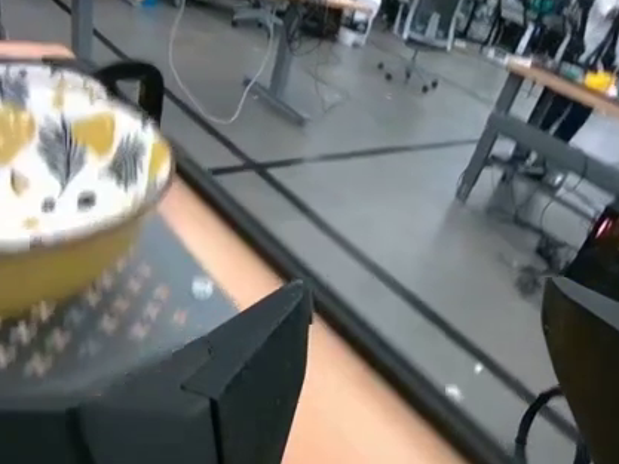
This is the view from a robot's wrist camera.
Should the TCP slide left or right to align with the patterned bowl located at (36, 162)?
left

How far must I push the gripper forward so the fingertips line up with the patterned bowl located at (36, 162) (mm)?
102 mm

